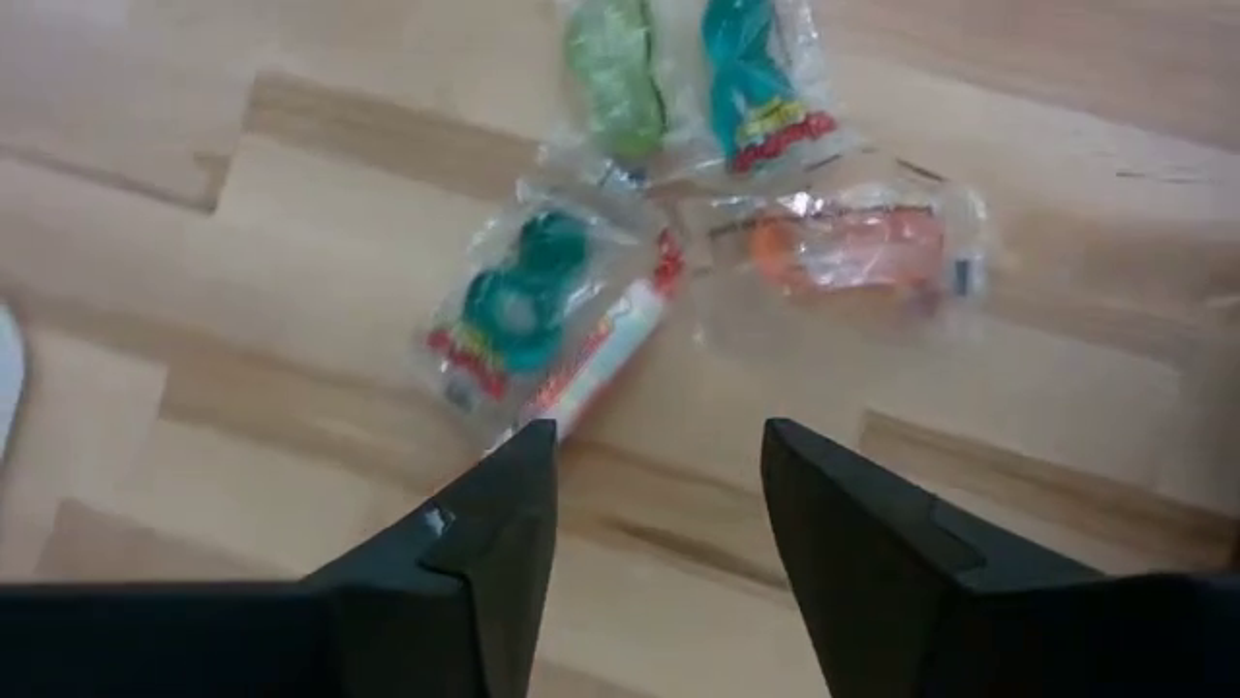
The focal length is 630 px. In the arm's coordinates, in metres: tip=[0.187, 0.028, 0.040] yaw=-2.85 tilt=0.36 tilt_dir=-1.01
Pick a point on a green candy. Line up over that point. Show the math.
Green candy: pixel (609, 45)
Going straight down, the gripper lands at: (678, 410)
Gap right in the picture ~ -0.018 m
Gap up in the picture ~ 0.095 m
Picture right, in the arm's axes = (cos(yaw), sin(yaw)) = (cos(-2.85), sin(-2.85)) = (-0.958, -0.287)
Picture up, in the arm's axes = (-sin(yaw), cos(yaw)) = (0.287, -0.958)
Move = gap right * picture right + gap up * picture up = -0.018 * (-0.958, -0.287) + 0.095 * (0.287, -0.958) = (0.045, -0.086) m
Target = tip + move = (0.187, 0.028) + (0.045, -0.086) = (0.232, -0.058) m
Length of the move = sqrt(0.045**2 + (-0.086)**2) = 0.097 m
Lined up before moving (within 0.02 m)? 0.097 >= 0.02, so no
